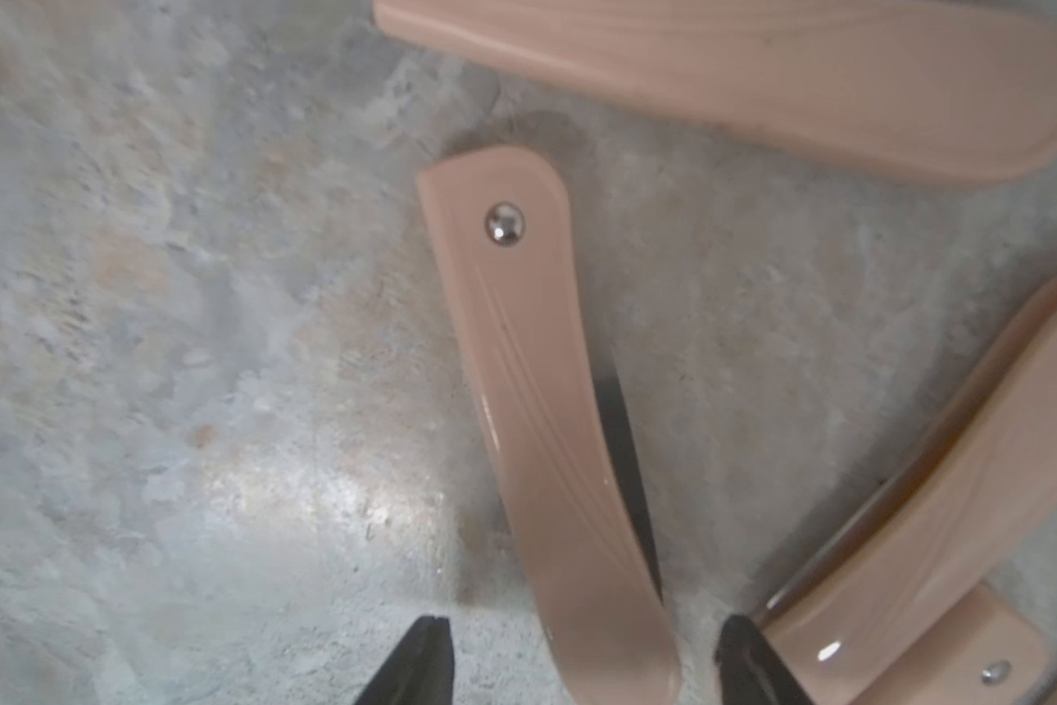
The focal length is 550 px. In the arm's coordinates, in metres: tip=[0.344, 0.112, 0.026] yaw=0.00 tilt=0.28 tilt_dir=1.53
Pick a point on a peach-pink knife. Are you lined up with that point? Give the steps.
Peach-pink knife: at (539, 399)
Spot straight below the gripper: (584, 628)
Gap right in the picture ≈ -0.007 m
Gap up in the picture ≈ 0.039 m
Picture right, in the arm's axes = (cos(yaw), sin(yaw)) = (cos(0.00), sin(0.00)) = (1.000, 0.000)
Picture up, in the arm's axes = (-sin(yaw), cos(yaw)) = (0.000, 1.000)
Move = gap right * picture right + gap up * picture up = -0.007 * (1.000, 0.000) + 0.039 * (0.000, 1.000) = (-0.007, 0.039) m
Goal = tip + move = (0.344, 0.112) + (-0.007, 0.039) = (0.337, 0.151) m
Length of the move = sqrt((-0.007)^2 + 0.039^2) = 0.040 m
Lined up (within 0.02 m)? 0.040 >= 0.02, so no
